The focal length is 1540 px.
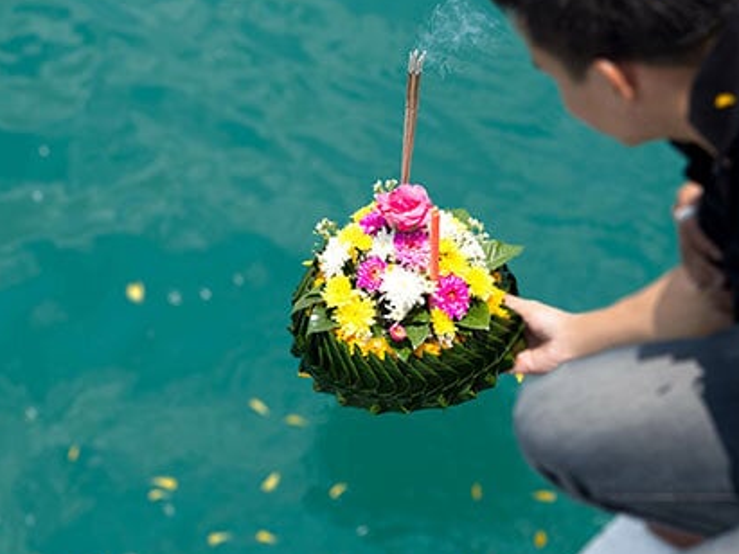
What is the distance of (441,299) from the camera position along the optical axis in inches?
139

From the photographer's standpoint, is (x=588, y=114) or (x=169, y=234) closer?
(x=588, y=114)

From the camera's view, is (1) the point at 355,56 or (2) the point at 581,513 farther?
(1) the point at 355,56

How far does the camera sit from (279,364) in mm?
4561

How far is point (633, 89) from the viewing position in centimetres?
249

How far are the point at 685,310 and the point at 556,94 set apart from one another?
8.06 ft

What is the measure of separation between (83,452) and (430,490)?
0.98 meters

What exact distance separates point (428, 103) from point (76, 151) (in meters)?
1.21

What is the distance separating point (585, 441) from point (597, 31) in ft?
2.63

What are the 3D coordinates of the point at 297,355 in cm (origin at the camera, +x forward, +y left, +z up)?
(367, 17, -18)

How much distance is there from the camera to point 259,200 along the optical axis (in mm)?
5050

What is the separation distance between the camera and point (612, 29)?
2393 millimetres

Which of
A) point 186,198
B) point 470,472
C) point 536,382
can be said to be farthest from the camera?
point 186,198

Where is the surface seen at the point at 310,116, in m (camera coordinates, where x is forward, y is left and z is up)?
(5.32, 0.20, 0.56)

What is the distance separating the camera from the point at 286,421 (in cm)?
440

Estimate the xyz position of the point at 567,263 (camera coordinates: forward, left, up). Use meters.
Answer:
(4.80, -0.62, 0.04)

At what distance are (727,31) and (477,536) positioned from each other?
2.04 meters

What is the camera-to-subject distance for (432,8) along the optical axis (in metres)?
5.69

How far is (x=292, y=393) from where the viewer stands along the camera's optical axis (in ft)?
14.7

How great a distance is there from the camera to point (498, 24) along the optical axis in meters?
5.40

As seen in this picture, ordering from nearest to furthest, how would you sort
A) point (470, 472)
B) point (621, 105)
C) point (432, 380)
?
point (621, 105) < point (432, 380) < point (470, 472)

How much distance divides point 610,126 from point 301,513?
194 cm

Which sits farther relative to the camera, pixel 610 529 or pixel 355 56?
pixel 355 56
